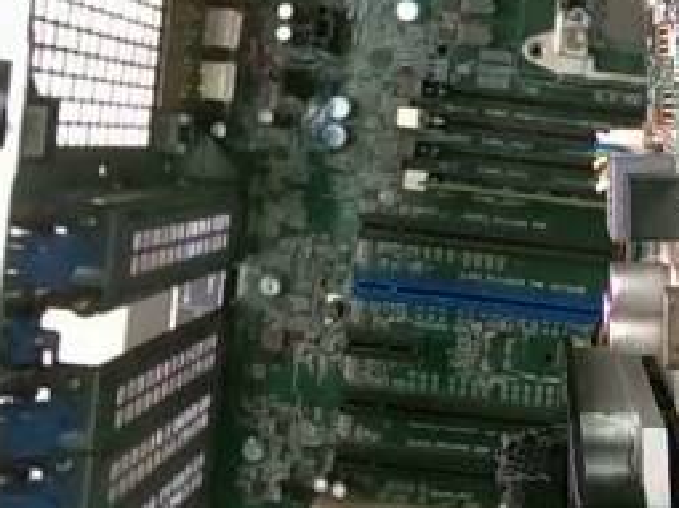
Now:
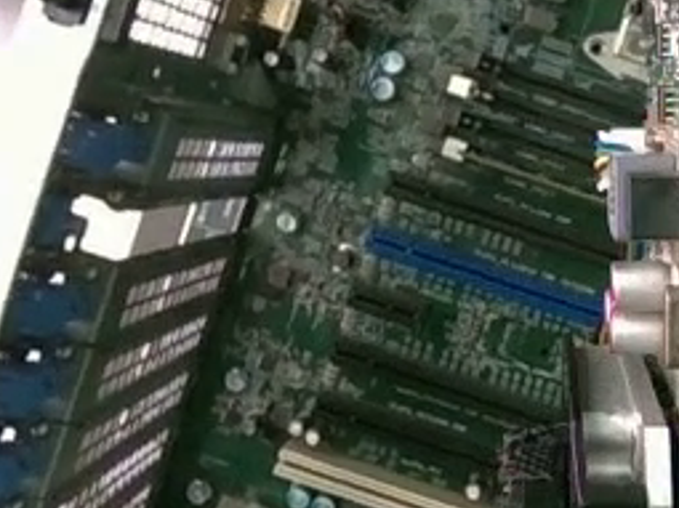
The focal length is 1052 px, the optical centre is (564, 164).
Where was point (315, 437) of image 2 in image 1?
[342, 489]
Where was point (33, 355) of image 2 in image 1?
[34, 474]
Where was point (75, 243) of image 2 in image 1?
[52, 356]
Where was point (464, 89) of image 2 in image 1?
[413, 118]
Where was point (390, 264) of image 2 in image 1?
[379, 305]
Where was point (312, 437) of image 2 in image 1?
[339, 490]
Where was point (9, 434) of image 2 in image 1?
out of view
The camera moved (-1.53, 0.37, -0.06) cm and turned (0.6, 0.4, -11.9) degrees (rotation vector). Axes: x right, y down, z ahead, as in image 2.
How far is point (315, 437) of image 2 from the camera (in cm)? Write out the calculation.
In image 1: (342, 489)
Lens distortion: small
Without the rotation = (342, 489) rotated by (-0.6, -0.4, 11.9) degrees = (270, 448)
Disparity in x = 270 - 315 = -45 px
Pixels from centre = 270 - 564 = -294 px
Depth = (focal length * move right - pixels from centre * move ahead) / disparity = (1052 * (-1.53) - (-294) * (-0.06)) / (-45) = (-1609.56 - 17.64) / (-45) = -1627.2 / (-45) = 36.2 cm
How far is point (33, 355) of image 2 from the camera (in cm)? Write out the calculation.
In image 1: (34, 474)
Lens distortion: small
Without the rotation = (34, 474) rotated by (-0.6, -0.4, 11.9) degrees = (-31, 369)
Disparity in x = -31 - 33 = -64 px
Pixels from centre = -31 - 564 = -595 px
Depth = (focal length * move right - pixels from centre * move ahead) / disparity = (1052 * (-1.53) - (-595) * (-0.06)) / (-64) = (-1609.56 - 35.7) / (-64) = -1645.26 / (-64) = 25.7 cm
